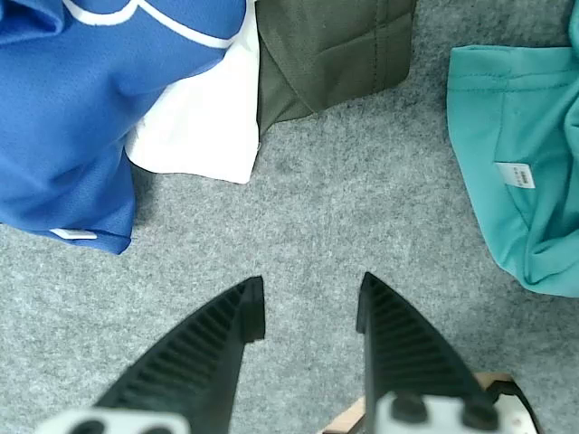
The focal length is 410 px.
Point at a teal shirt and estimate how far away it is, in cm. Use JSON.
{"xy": [525, 173], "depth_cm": 19.5}
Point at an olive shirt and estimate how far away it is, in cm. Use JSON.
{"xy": [330, 44], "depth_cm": 17.2}
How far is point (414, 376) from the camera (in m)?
0.084
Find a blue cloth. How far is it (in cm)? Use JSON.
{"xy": [99, 99], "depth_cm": 14.3}
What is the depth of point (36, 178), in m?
0.151
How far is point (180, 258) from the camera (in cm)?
21.4
